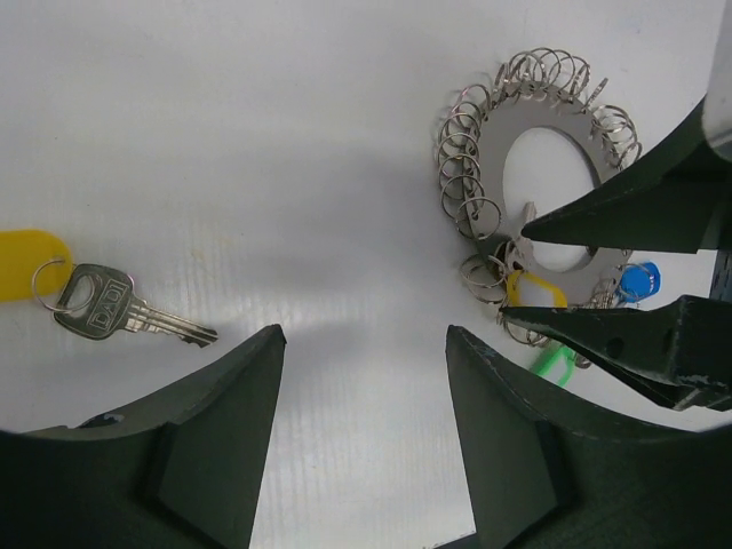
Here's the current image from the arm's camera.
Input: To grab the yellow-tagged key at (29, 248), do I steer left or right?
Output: The yellow-tagged key at (29, 248)? left.
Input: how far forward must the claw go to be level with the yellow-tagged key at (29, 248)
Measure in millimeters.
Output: The yellow-tagged key at (29, 248): 17 mm.
